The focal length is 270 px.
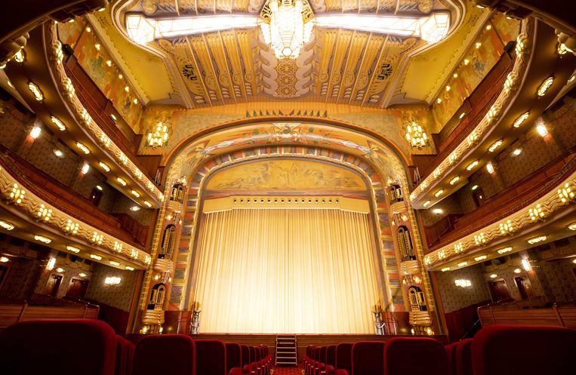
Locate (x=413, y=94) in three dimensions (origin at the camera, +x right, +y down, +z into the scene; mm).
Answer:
(5965, -4420, 12930)

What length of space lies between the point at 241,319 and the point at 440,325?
811 centimetres

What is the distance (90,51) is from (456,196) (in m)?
16.3

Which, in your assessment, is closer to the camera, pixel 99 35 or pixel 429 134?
pixel 99 35

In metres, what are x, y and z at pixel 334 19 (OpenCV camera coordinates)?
(1.72, -6.17, 9.96)

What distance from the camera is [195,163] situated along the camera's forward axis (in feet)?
44.8

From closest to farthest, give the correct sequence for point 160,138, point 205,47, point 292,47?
point 292,47 → point 205,47 → point 160,138

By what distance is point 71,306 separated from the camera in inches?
358

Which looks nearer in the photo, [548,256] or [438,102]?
[548,256]

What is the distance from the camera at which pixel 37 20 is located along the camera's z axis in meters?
2.58

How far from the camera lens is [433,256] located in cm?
995

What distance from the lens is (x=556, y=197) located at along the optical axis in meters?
5.79

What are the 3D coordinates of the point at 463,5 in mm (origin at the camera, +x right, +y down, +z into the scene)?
(5717, -5913, 8828)

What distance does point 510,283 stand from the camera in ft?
34.2

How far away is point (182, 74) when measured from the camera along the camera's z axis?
11.7 m

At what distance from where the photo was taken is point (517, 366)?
3.83ft

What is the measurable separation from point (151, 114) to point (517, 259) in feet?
55.0

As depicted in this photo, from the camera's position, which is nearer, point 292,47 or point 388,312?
point 292,47

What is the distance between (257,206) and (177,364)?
1228cm

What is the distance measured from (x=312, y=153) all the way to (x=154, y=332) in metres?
10.6

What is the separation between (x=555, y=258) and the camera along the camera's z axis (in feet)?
29.7

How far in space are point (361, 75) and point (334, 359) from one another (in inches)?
439

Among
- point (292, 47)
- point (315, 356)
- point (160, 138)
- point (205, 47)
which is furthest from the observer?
point (160, 138)
